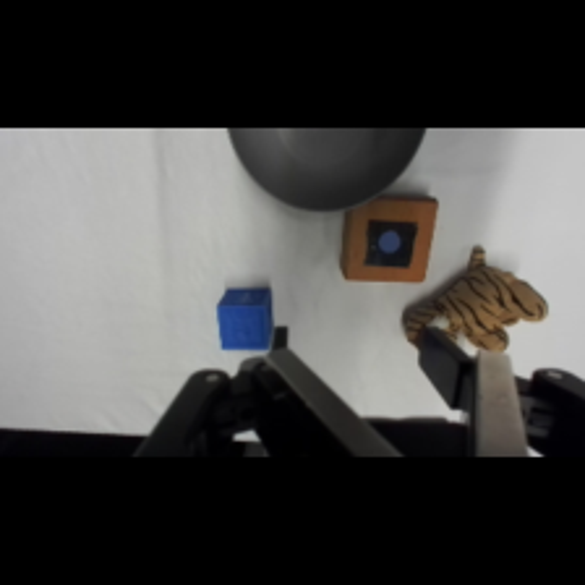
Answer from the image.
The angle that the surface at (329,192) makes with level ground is 61 deg.
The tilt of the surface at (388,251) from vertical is 88 deg.
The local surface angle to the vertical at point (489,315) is 68 deg.
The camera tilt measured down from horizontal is 70 deg.
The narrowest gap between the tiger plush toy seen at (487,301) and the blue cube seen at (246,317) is 159 mm.
